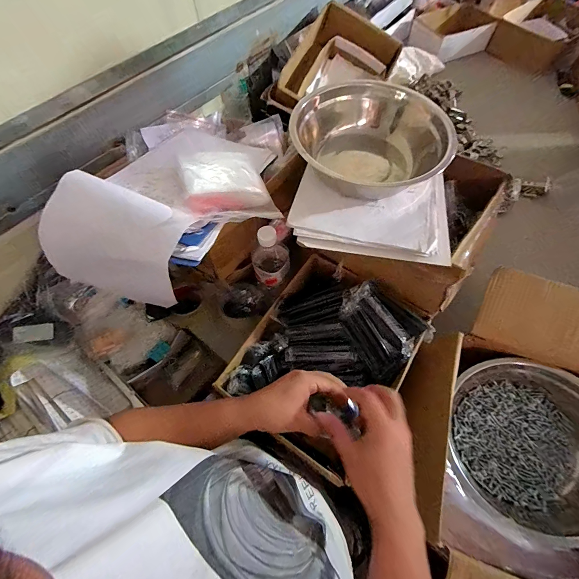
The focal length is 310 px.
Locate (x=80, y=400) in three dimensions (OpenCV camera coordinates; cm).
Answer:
(-38.5, 20.4, 57.8)

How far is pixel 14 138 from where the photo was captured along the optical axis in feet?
1.501

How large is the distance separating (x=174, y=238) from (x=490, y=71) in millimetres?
1314

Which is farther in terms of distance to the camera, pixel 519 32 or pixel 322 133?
pixel 519 32

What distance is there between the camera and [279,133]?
64.2cm

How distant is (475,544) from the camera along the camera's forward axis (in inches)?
17.65

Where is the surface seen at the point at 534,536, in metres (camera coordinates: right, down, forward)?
(0.345, 0.348, 0.439)

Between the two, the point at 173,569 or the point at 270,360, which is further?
the point at 270,360

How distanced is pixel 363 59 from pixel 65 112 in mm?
681

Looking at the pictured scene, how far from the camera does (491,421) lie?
532 millimetres

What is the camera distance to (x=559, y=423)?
20.62 inches

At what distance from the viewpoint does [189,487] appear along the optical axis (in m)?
0.282

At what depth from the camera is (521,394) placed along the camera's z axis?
0.549 m

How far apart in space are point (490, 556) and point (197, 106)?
0.922m

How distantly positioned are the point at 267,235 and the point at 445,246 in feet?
0.884

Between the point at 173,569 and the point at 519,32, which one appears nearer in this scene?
the point at 173,569

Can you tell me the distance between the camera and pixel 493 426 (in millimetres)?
529

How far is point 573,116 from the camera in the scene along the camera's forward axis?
0.986 metres

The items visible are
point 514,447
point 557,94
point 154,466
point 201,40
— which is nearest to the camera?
point 154,466

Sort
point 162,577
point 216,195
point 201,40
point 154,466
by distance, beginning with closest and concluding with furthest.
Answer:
point 162,577, point 154,466, point 216,195, point 201,40

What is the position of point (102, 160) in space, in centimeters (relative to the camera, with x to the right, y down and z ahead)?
(-34.4, -23.8, 57.4)

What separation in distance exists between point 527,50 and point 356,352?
4.314ft

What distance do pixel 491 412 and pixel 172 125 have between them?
2.647 ft
